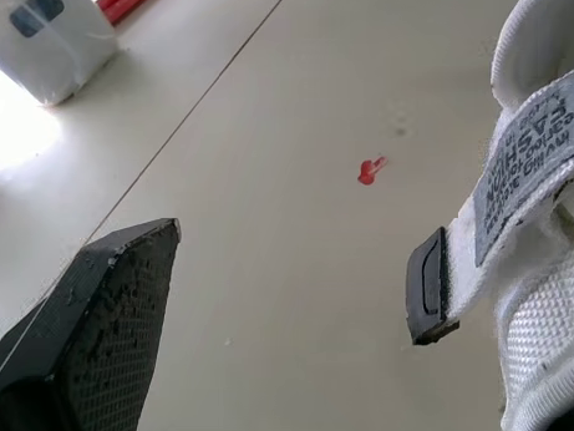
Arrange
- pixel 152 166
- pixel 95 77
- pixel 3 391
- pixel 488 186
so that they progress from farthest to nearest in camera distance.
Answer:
pixel 95 77 → pixel 152 166 → pixel 488 186 → pixel 3 391

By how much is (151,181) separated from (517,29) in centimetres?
20.1

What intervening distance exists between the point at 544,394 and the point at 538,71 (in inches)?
2.11

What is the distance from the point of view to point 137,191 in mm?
249

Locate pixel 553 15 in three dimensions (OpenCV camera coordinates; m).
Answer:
(0.043, -0.032, 0.075)

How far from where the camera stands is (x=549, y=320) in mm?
70

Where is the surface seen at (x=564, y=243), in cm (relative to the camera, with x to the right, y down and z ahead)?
(4.0, 0.4, 6.9)

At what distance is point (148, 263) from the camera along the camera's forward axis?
0.083 metres

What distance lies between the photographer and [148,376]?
81 millimetres

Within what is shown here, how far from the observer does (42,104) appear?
1.309ft

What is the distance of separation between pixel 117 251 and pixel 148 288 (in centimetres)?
1.1

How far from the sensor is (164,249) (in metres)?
0.092

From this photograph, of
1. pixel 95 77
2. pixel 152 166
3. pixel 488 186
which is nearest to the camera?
pixel 488 186

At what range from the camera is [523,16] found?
77mm

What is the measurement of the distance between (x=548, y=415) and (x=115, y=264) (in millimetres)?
66

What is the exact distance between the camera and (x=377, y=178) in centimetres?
17.0

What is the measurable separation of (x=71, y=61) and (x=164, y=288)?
0.351 meters

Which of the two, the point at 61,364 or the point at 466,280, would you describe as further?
the point at 466,280

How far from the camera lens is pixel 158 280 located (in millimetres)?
87

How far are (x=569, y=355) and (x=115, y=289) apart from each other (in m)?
0.064

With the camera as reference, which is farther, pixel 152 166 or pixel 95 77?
pixel 95 77

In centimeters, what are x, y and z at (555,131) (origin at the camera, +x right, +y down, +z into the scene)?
(3.6, -1.1, 6.4)
